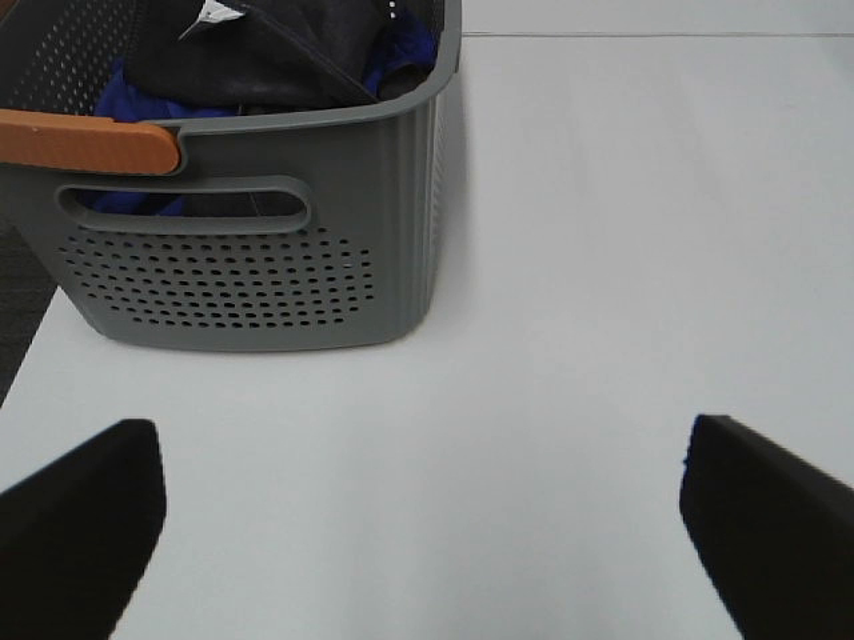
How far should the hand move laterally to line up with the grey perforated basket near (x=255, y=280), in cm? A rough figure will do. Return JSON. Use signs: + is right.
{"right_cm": -9}
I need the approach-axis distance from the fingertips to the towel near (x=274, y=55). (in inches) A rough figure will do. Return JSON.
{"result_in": 14}
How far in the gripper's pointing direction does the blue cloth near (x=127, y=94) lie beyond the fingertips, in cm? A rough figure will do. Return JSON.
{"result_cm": 39}
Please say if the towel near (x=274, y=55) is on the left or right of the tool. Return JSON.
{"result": "left"}
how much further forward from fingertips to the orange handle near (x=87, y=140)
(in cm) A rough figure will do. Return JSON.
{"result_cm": 19}
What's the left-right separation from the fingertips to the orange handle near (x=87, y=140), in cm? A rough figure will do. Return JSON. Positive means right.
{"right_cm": -14}
